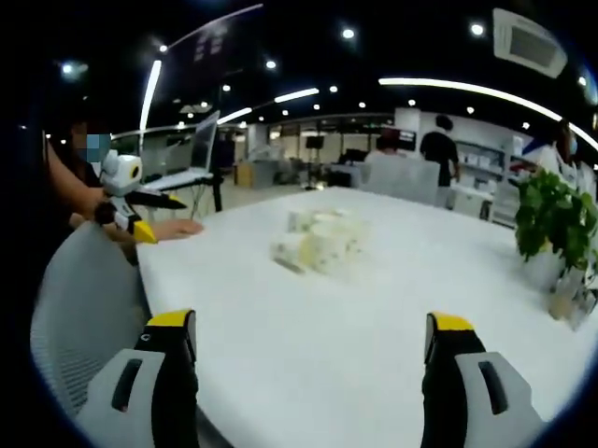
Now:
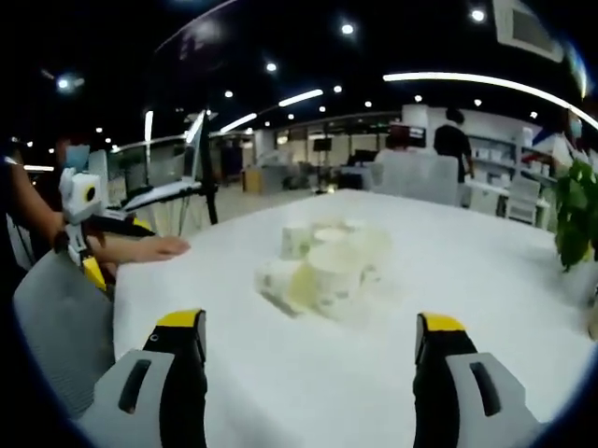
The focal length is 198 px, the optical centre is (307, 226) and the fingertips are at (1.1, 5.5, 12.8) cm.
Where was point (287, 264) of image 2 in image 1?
[295, 236]
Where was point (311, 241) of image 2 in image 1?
[311, 221]
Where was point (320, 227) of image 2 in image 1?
[318, 212]
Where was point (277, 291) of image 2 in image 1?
[287, 255]
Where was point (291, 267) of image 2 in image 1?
[299, 237]
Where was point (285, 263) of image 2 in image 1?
[294, 235]
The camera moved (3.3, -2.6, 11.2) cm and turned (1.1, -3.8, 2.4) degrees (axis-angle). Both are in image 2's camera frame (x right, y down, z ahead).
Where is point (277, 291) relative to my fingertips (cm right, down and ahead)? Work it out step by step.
In image 1: (287, 255)
Lens distortion: too large to triangulate
Depth ≈ 25.3 cm
Right of the camera ≈ -4.1 cm
Down from the camera ≈ 8.8 cm
From the fingertips = (right, down, depth) − fingertips = (-4.1, 8.8, 25.3) − (1.1, 5.5, 12.8) = (-5.2, 3.3, 12.5) cm
Would the fingertips close on that exact spot? no
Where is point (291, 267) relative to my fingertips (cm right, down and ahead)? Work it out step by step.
In image 1: (299, 237)
Lens distortion: small
Without the rotation = (299, 237) rotated by (-1.1, 3.8, -2.4) degrees = (313, 241)
Parallax in y = 241 − 267 = -26 px
Pixels from centre = 241 − 226 = 15 px
Depth = (focal length × move down − pixels from centre × move ahead) / parallax = (198 × (-2.6) − 15 × 11.2) / (-26) = (-514.8 − 168) / (-26) = -682.8 / (-26) = 26.3 cm
Right of the camera ≈ -2.3 cm
Down from the camera ≈ 5.5 cm
From the fingertips = (right, down, depth) − fingertips = (-2.3, 5.5, 26.3) − (1.1, 5.5, 12.8) = (-3.4, 0.0, 13.5) cm
Would the fingertips close on that exact spot? no
